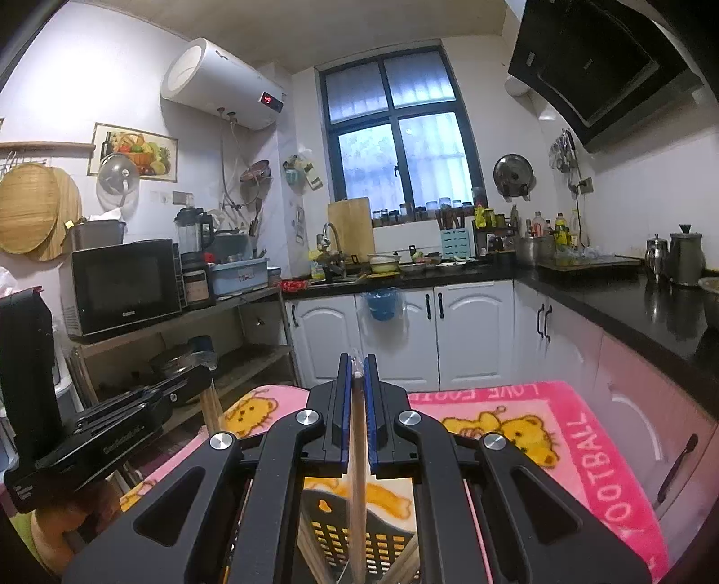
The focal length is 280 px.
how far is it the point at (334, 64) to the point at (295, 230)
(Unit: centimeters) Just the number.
162.6

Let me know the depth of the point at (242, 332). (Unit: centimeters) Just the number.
169.4

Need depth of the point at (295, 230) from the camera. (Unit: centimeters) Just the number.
193.4

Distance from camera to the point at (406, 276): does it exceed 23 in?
Yes

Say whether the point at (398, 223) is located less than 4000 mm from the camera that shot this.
Yes

